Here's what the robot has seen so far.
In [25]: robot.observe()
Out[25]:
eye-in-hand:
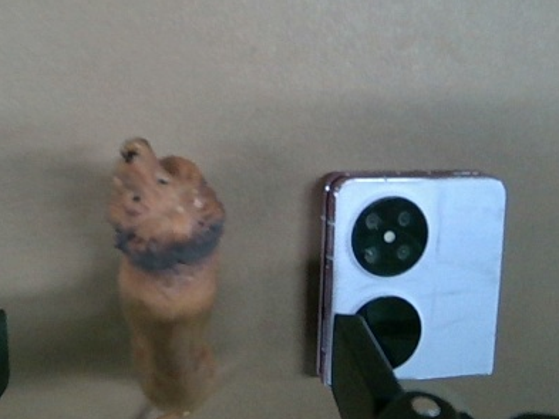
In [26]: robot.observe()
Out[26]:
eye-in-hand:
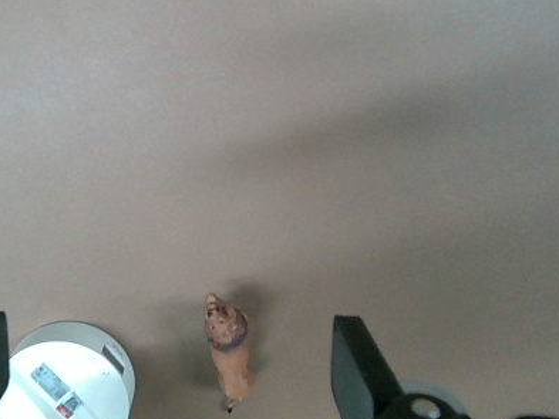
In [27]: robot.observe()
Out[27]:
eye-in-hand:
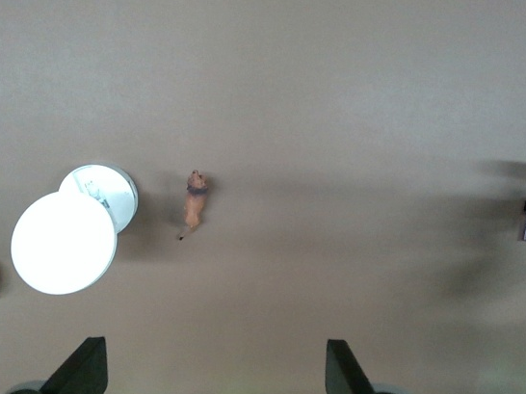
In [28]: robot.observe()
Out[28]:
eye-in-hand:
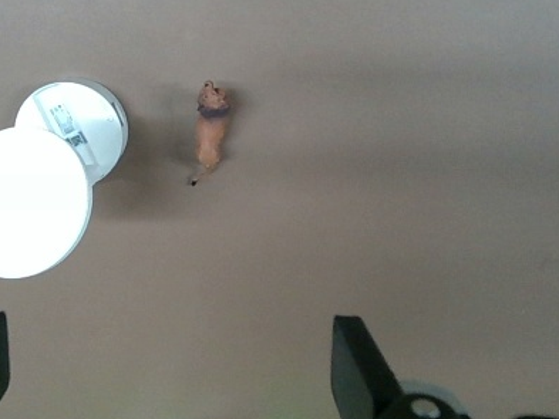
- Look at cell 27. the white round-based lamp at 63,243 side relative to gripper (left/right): Left.
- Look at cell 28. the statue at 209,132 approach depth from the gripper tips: 16 inches.
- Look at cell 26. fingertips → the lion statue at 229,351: 11 inches.
